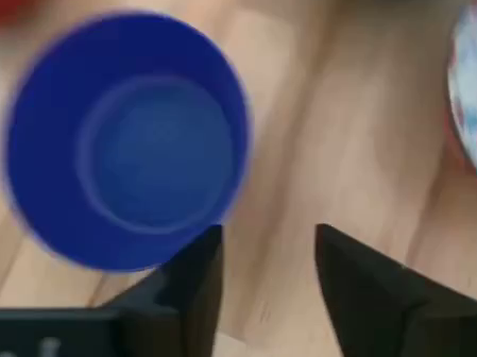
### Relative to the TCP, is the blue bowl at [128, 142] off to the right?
No.

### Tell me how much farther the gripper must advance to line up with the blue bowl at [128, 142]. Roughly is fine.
10 cm.

